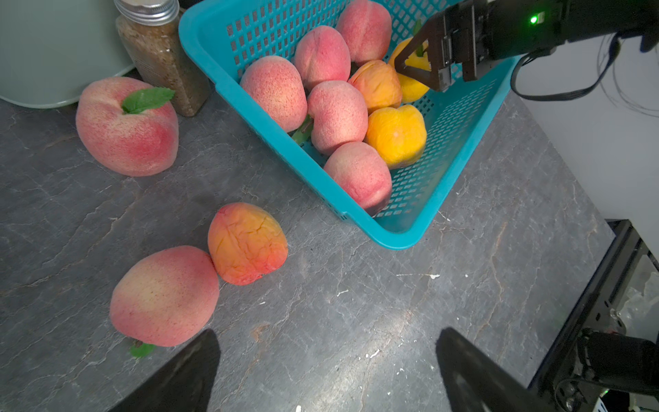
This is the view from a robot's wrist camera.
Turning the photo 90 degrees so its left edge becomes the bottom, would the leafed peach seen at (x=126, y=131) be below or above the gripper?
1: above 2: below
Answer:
2
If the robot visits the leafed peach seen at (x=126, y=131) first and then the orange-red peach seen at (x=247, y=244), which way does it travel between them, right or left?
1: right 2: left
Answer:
1
